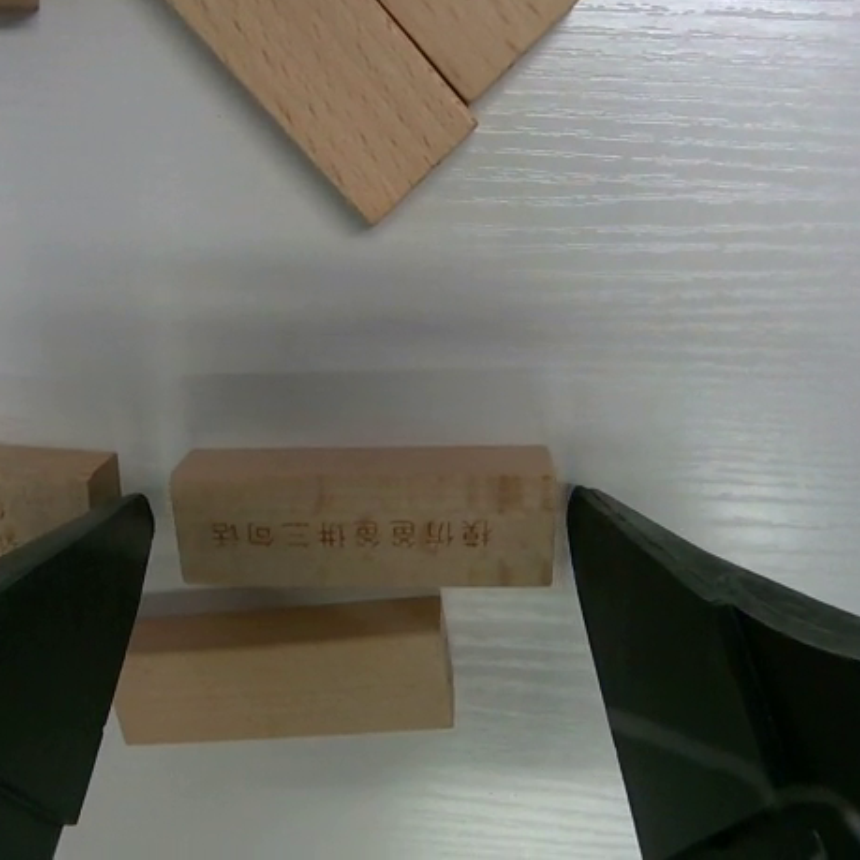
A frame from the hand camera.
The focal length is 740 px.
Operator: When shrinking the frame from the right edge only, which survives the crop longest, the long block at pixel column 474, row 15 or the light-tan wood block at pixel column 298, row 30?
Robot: the light-tan wood block
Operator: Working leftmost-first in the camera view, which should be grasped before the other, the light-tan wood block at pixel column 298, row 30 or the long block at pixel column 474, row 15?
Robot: the light-tan wood block
